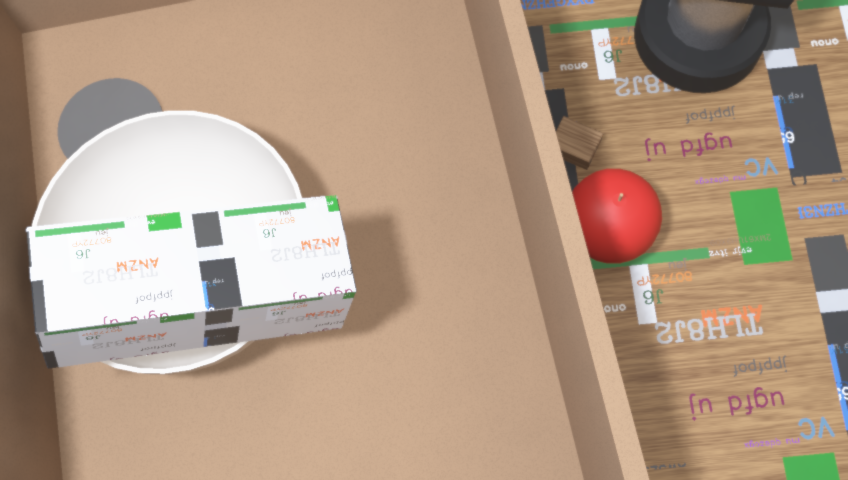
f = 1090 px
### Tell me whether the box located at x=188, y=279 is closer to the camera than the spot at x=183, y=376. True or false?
True.

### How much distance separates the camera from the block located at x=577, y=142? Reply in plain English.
Somewhere near 0.860 metres.

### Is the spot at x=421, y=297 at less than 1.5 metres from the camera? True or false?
True.

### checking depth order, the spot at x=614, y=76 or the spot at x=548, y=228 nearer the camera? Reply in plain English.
The spot at x=548, y=228, it seems.

